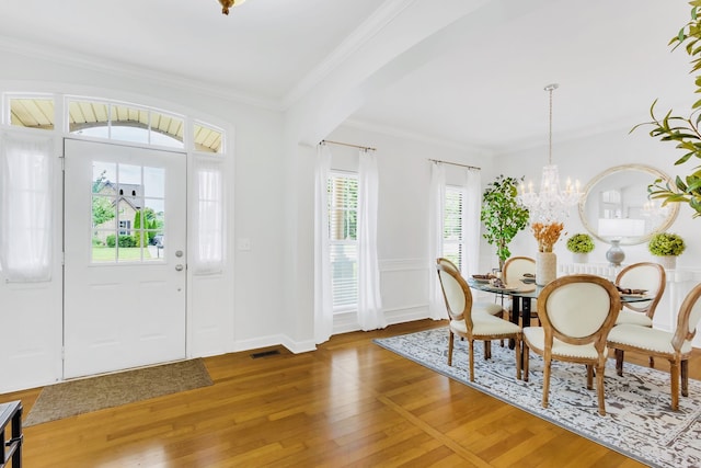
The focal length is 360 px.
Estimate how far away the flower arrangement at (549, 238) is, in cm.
358.7
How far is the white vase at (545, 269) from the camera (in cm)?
364.8
